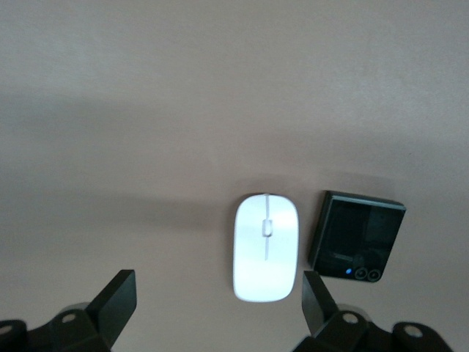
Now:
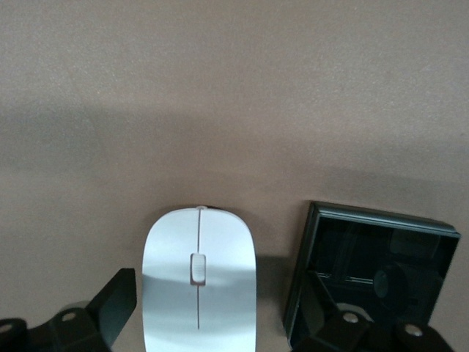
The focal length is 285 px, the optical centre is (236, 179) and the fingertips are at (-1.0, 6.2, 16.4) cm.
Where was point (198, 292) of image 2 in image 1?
[267, 240]
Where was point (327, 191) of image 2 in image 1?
[335, 184]
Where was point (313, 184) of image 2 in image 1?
[328, 180]
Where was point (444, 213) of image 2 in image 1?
[399, 197]
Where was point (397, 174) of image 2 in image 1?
[374, 175]
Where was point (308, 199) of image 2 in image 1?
[325, 189]
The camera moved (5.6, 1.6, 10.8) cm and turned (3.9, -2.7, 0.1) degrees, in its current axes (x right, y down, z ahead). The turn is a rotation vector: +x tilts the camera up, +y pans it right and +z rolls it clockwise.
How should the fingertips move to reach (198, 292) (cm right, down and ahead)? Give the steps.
Match in image 1: (267, 240)
Lens distortion: small
Corrected for the turn = (267, 240) rotated by (-3.9, 2.7, -0.1) degrees = (281, 261)
Shift in x = 281 - 198 = 83 px
Pixels from centre = 281 - 236 = 45 px
Depth = (focal length · move right - pixels from centre · move ahead) / shift = (285 · 5.6 - 45 · 10.8) / 83 = (1596 - 486) / 83 = 1110 / 83 = 13.4 cm
Right of the camera = (x - centre x) · depth / focal length = (198 - 236) · 13.4 / 285 = -1.8 cm
Down from the camera = (y - centre y) · depth / focal length = (292 - 179) · 13.4 / 285 = 5.3 cm
Offset = (right, down, depth) - fingertips = (-1.8, 5.3, 13.4) - (-1.0, 6.2, 16.4) = (-0.8, -0.9, -3.0) cm
Is that point where the fingertips would close? maybe
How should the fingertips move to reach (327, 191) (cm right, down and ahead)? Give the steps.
Match in image 1: (335, 184)
Lens distortion: small
Corrected for the turn = (335, 184) rotated by (-3.9, 2.7, -0.1) degrees = (351, 204)
Shift in x = 351 - 327 = 24 px
Pixels from centre = 351 - 236 = 115 px
Depth = (focal length · move right - pixels from centre · move ahead) / shift = (285 · 5.6 - 115 · 10.8) / 24 = (1596 - 1242) / 24 = 354 / 24 = 14.8 cm
Right of the camera = (x - centre x) · depth / focal length = (327 - 236) · 14.8 / 285 = 4.7 cm
Down from the camera = (y - centre y) · depth / focal length = (191 - 179) · 14.8 / 285 = 0.6 cm
Offset = (right, down, depth) - fingertips = (4.7, 0.6, 14.8) - (-1.0, 6.2, 16.4) = (5.7, -5.6, -1.6) cm
Is that point where the fingertips would close? no
